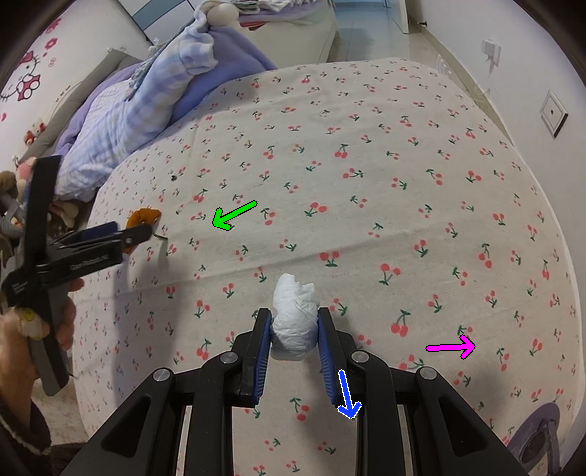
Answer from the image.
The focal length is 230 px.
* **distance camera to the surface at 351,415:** 4.8 inches
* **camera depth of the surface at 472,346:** 4.4 inches
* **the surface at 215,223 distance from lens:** 8.1 inches
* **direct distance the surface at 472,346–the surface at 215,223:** 9.4 inches
